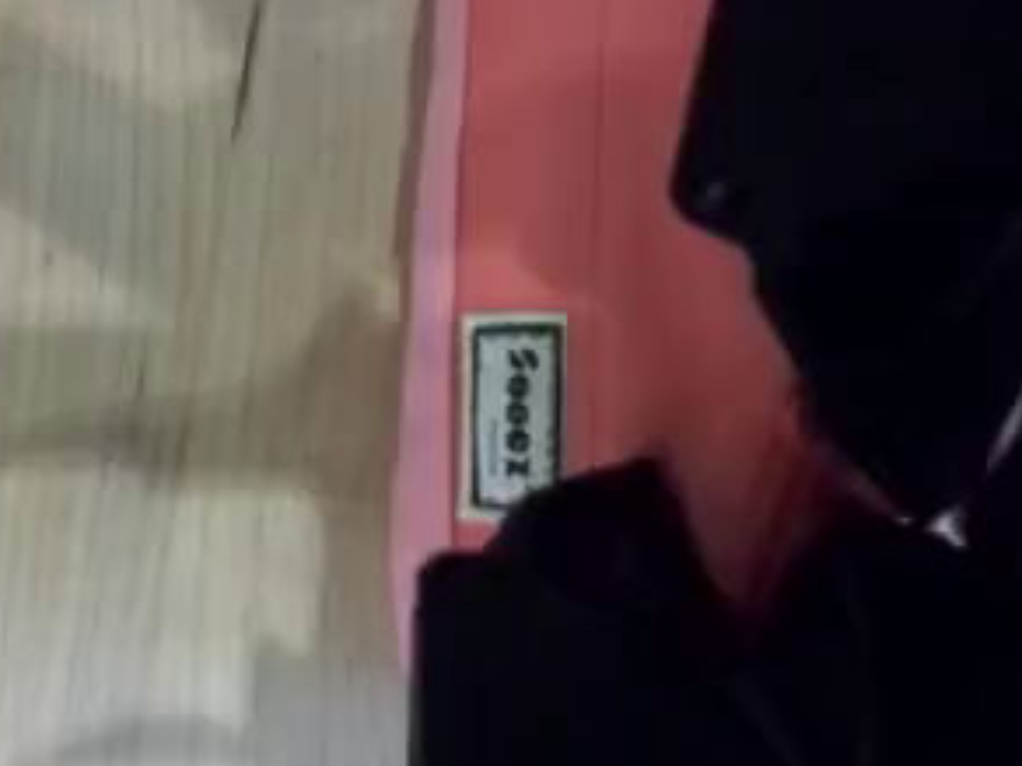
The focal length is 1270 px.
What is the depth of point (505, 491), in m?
0.225
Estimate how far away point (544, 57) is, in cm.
22.2
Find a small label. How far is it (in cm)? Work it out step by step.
Location: (512, 449)
Edges: (467, 417), (561, 417)
Size in pixels = 561 − 467 = 94 px
Physical size ≈ 1.7 cm
Depth = focal length × physical size / size in pixels = 1270 × 1.7 / 94 = 23.0 cm
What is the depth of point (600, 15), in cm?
21.9
